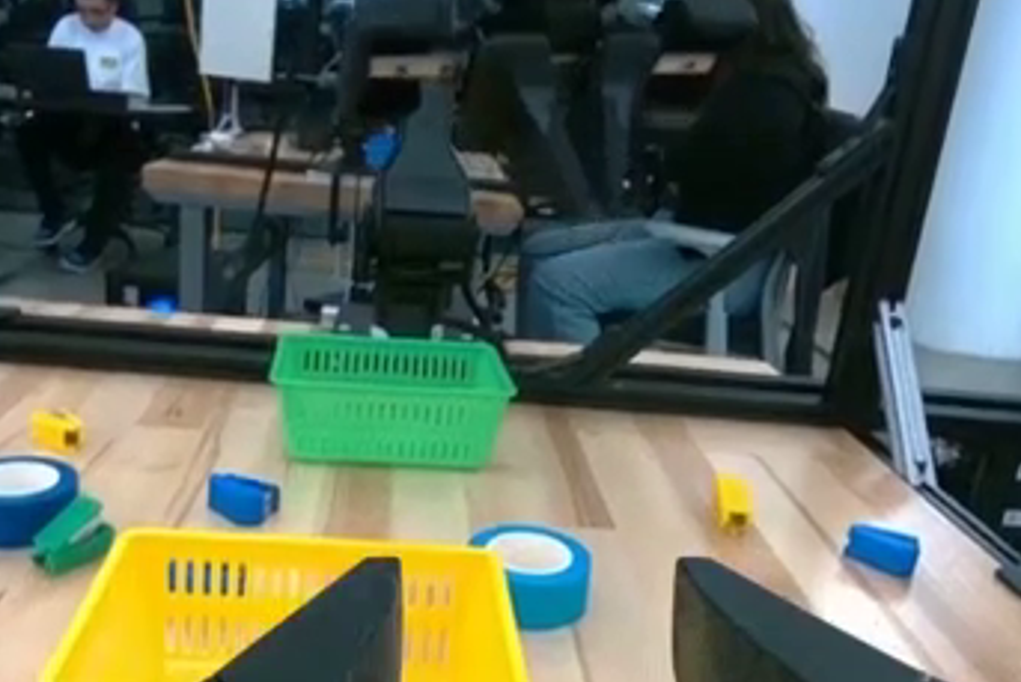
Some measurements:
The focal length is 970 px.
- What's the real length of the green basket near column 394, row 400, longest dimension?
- 0.141 m
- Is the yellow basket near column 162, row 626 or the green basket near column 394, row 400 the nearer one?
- the yellow basket
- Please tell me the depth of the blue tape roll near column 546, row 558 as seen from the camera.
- 0.471 m
